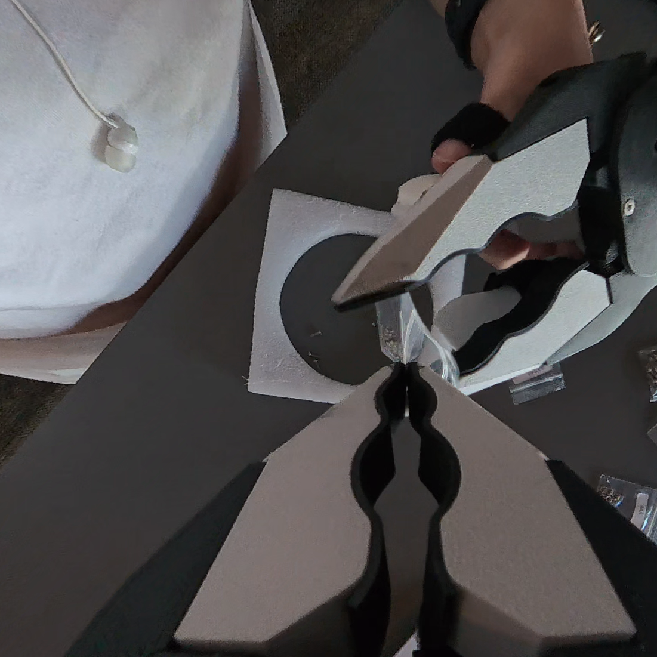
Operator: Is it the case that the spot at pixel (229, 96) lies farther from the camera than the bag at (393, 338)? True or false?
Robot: true
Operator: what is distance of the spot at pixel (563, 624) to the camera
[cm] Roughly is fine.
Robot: ~5 centimeters
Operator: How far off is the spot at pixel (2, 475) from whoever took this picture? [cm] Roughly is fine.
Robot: ~29 centimeters
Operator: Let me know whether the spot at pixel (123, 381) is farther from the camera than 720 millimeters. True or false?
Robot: false
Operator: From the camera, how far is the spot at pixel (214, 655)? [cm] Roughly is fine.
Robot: ~6 centimeters
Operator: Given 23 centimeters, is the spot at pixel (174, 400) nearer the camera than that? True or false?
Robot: false
